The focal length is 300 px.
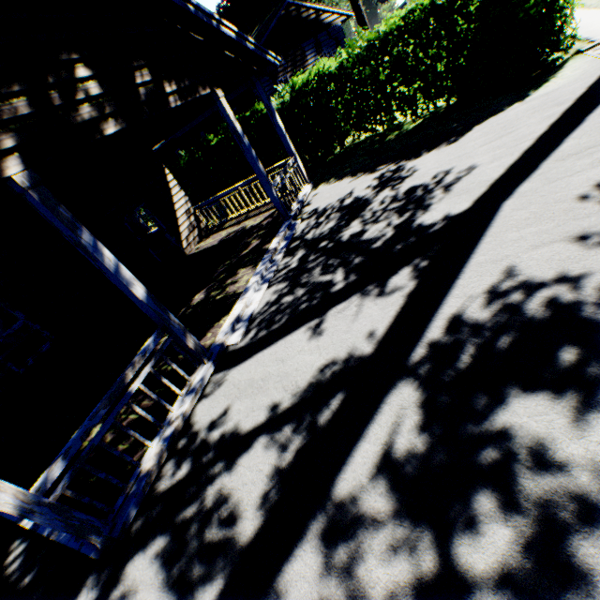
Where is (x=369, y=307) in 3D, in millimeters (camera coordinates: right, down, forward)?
(1038, 104, 4457)

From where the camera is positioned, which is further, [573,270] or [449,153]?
[449,153]

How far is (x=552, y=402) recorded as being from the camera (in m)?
2.49

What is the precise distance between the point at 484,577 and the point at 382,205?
6237 mm

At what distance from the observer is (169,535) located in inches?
129

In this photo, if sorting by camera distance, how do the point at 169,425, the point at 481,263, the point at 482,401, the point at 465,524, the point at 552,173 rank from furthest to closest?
the point at 552,173
the point at 169,425
the point at 481,263
the point at 482,401
the point at 465,524

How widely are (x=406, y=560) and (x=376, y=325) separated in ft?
8.12

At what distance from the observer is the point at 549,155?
510cm

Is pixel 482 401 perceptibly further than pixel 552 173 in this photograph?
No

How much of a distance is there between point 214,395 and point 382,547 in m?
3.11

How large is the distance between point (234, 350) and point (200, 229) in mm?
8556

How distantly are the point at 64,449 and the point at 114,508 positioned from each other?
0.99 m

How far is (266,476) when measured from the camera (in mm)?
3242

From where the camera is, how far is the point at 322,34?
2044 cm

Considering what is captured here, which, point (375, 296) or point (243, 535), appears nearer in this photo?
point (243, 535)

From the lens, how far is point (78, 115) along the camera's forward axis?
13.3 feet

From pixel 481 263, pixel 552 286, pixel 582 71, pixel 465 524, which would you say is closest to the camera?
pixel 465 524

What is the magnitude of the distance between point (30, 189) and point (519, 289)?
5723 millimetres

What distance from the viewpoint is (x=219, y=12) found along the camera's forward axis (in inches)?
2256

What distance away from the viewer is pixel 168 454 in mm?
4219

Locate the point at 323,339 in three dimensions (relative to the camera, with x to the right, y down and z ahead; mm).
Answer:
(352, 586, 4414)

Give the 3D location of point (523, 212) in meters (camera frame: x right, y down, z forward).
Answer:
(3.25, -1.28, 4.37)

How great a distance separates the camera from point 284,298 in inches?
230
